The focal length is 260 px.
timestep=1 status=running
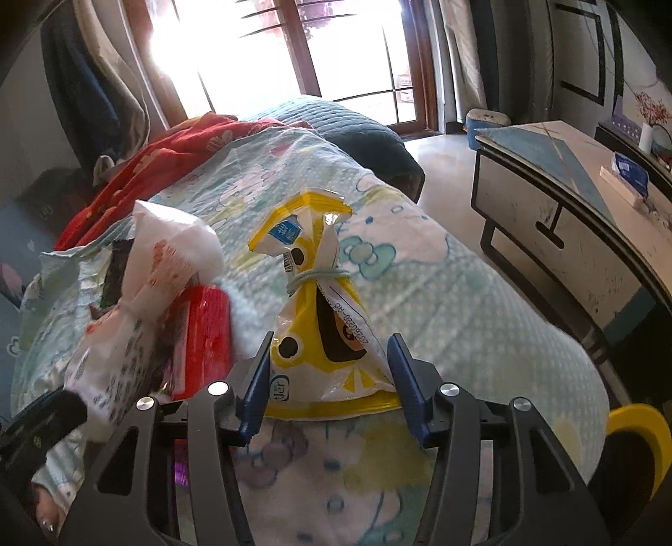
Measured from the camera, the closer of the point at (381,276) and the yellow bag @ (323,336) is the yellow bag @ (323,336).
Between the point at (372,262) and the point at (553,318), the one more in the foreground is the point at (372,262).
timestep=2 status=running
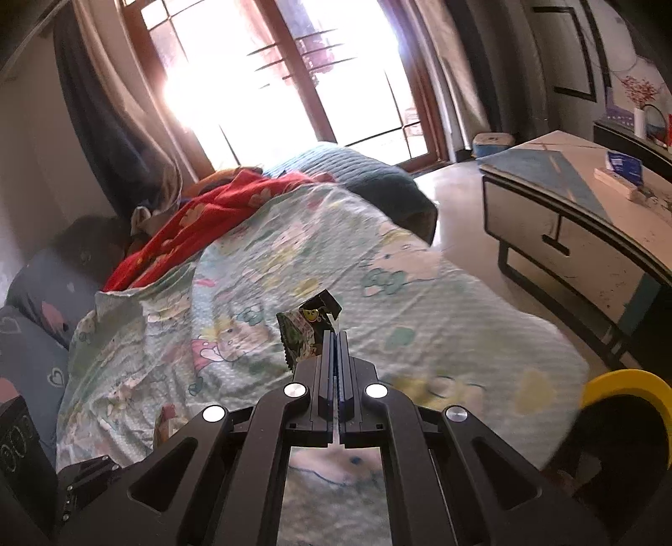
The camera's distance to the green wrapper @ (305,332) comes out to 5.5 inches.
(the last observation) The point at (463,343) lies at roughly 6.7 inches from the camera.
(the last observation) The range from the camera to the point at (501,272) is 34.6 inches.
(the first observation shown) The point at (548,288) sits 24.8 inches from the camera.
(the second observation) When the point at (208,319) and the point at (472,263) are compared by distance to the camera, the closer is the point at (208,319).
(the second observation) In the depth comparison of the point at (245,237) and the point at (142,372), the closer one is the point at (142,372).
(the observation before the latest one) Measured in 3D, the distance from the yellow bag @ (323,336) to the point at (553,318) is 34.6 inches.
